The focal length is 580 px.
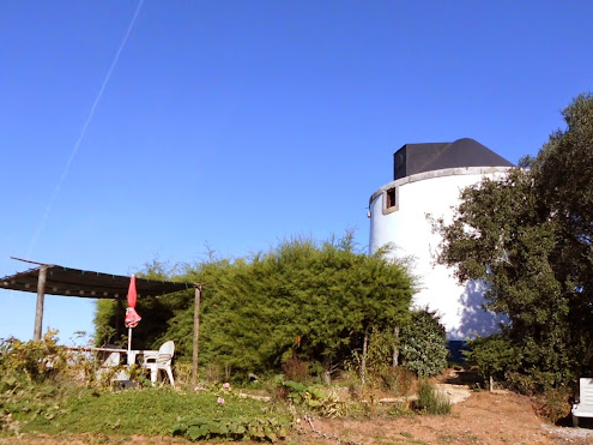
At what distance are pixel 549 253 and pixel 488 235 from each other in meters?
1.17

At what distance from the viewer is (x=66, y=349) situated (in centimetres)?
975

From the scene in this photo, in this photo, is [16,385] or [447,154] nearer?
[16,385]

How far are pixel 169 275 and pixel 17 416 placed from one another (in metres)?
9.33

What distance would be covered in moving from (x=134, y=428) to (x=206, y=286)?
7299 mm

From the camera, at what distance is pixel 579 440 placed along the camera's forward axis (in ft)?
25.5

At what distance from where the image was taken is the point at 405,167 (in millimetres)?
22891

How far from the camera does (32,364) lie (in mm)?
9169

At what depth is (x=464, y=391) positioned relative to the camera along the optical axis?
37.4ft

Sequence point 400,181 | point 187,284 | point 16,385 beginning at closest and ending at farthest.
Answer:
point 16,385
point 187,284
point 400,181

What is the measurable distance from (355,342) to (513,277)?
3.50 metres

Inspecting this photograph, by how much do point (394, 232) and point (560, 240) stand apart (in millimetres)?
9427

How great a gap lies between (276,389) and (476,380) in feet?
17.8

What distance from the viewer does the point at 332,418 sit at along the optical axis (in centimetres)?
834

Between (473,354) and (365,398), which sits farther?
(473,354)

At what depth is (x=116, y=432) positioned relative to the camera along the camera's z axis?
693 cm

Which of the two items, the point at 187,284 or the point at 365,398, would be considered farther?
the point at 187,284

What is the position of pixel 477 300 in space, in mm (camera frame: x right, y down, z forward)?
(5484, 2360, 17488)

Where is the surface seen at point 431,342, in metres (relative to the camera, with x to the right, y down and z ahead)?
(2.87, 2.54, 12.27)

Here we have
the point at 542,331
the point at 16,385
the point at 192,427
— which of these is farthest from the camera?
the point at 542,331

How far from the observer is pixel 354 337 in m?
12.3

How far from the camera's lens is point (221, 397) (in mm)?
8543

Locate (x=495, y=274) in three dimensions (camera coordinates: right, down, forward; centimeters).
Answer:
(393, 102, 1137)
